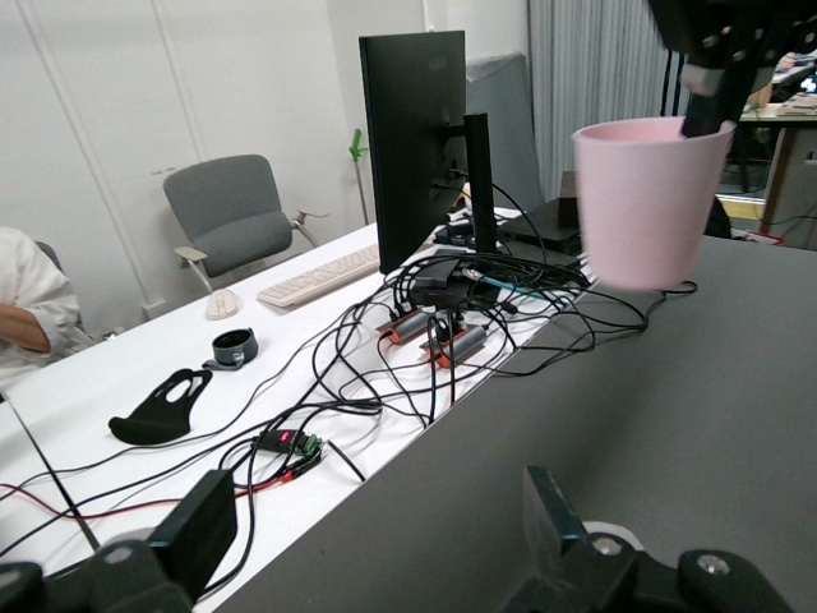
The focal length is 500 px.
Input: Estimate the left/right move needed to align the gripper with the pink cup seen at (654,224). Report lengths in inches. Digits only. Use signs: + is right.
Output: 8.1
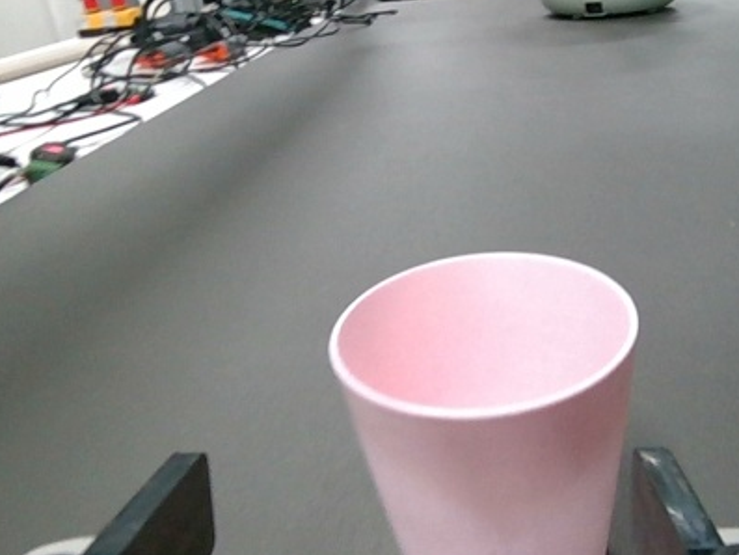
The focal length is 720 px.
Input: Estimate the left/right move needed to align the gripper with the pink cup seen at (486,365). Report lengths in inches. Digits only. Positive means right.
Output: 0.6
